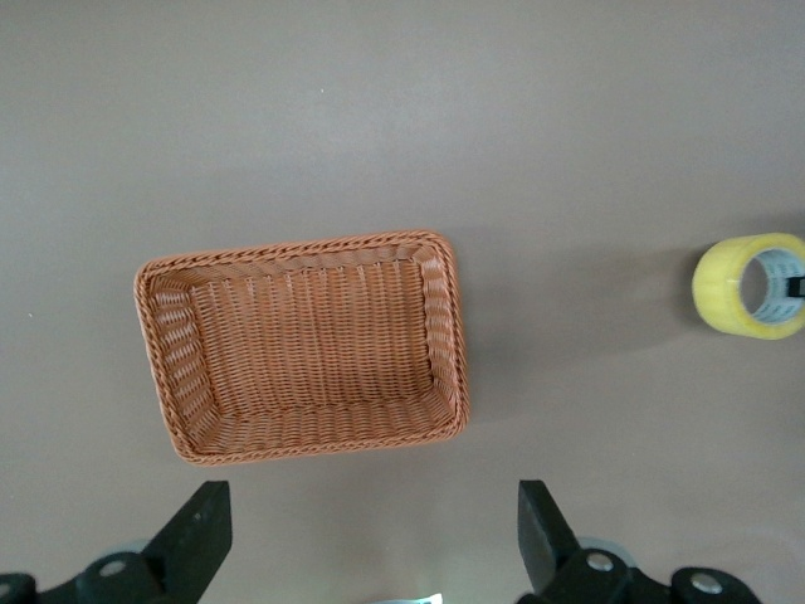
> Measured only along the gripper's pointing direction, how far away from the fingertips is the brown basket at (315, 346)?
about 425 millimetres
> how much left or right till im lined up with the brown basket at (315, 346)
101 millimetres to the left
